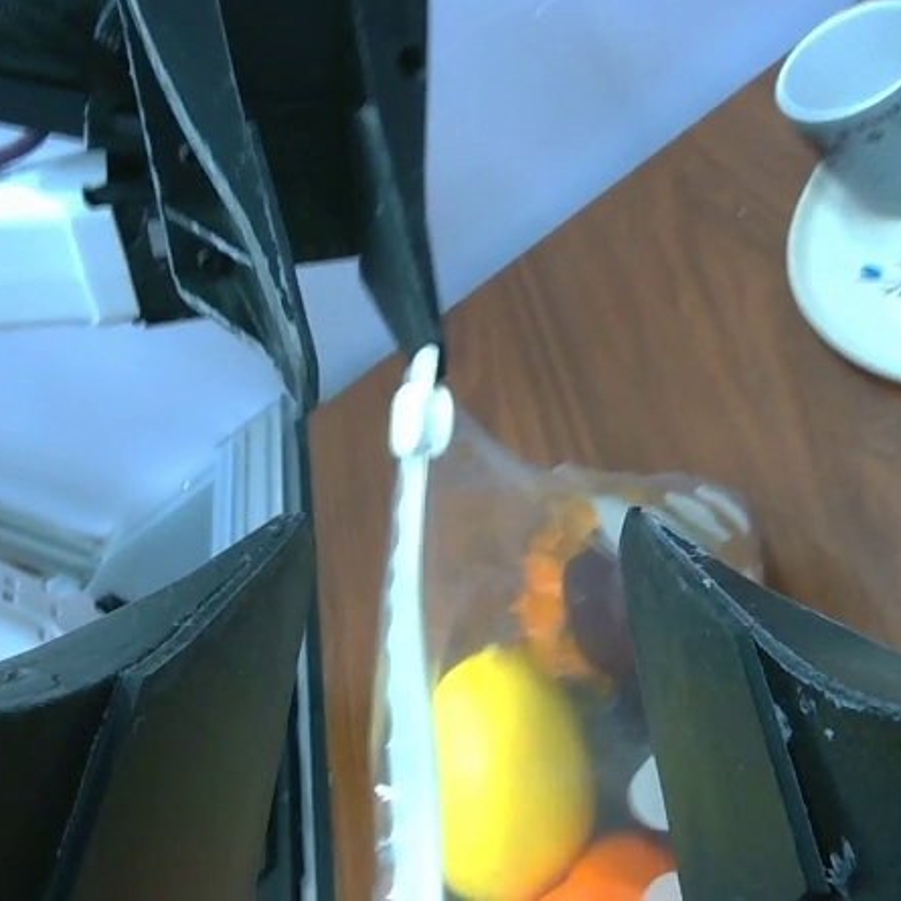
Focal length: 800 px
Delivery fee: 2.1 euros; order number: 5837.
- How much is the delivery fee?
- The delivery fee is 2.1 euros.
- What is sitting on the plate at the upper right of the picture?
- It is a light-coloured cup.
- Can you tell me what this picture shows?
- Dark gripper fingers are seen close up near a clear bag of colourful fruit-like items on a wooden surface, with a cup and plate nearby.
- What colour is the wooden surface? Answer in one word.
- Brown
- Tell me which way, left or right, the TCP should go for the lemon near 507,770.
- Right
